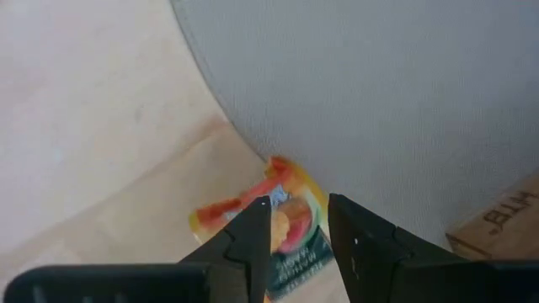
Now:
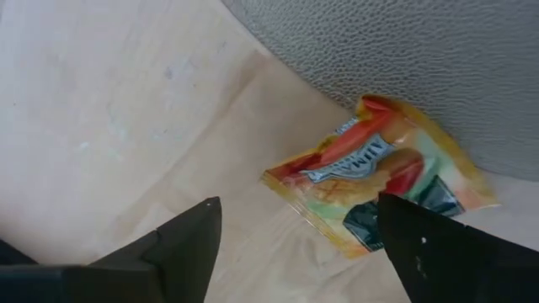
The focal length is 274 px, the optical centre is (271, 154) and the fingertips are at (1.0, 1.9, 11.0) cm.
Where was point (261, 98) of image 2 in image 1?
[210, 150]
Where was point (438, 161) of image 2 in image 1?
[318, 212]
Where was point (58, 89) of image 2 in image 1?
out of view
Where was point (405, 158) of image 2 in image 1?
[299, 207]
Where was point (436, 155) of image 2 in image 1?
[316, 207]
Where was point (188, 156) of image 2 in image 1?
[124, 192]
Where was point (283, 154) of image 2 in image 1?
[208, 200]
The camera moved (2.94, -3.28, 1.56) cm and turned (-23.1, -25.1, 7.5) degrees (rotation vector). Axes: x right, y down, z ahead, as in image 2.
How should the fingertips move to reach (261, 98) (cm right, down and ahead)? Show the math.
In image 1: (210, 150)
Lens distortion: small
Corrected for the turn = (210, 150) rotated by (23.1, 25.1, -7.5) degrees = (325, 32)
Shift in y = 32 - 98 = -66 px
Pixels from centre = 32 - 154 = -122 px
Depth = (focal length × move down - pixels from centre × move ahead) / shift = (274 × (-3.28) - (-122) × 1.56) / (-66) = (-898.72 - (-190.32)) / (-66) = -708.4 / (-66) = 10.7 cm
Right of the camera = (x - centre x) × depth / focal length = (261 - 271) × 10.7 / 274 = -0.4 cm
Down from the camera = (y - centre y) × depth / focal length = (98 - 154) × 10.7 / 274 = -2.2 cm
From the fingertips = (right, down, depth) - fingertips = (-0.4, -2.2, 10.7) - (1.0, 1.9, 11.0) = (-1.4, -4.1, -0.3) cm
Between the fingers? no
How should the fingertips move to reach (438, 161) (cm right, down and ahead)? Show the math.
In image 1: (318, 212)
Lens distortion: small
Corrected for the turn = (318, 212) rotated by (23.1, 25.1, -7.5) degrees = (464, 81)
Shift in y = 81 - 161 = -80 px
Pixels from centre = 81 - 154 = -73 px
Depth = (focal length × move down - pixels from centre × move ahead) / shift = (274 × (-3.28) - (-73) × 1.56) / (-80) = (-898.72 - (-113.88)) / (-80) = -784.84 / (-80) = 9.8 cm
Right of the camera = (x - centre x) × depth / focal length = (438 - 271) × 9.8 / 274 = 6.0 cm
Down from the camera = (y - centre y) × depth / focal length = (161 - 154) × 9.8 / 274 = 0.3 cm
From the fingertips = (right, down, depth) - fingertips = (6.0, 0.3, 9.8) - (1.0, 1.9, 11.0) = (5.0, -1.6, -1.2) cm
Between the fingers? no
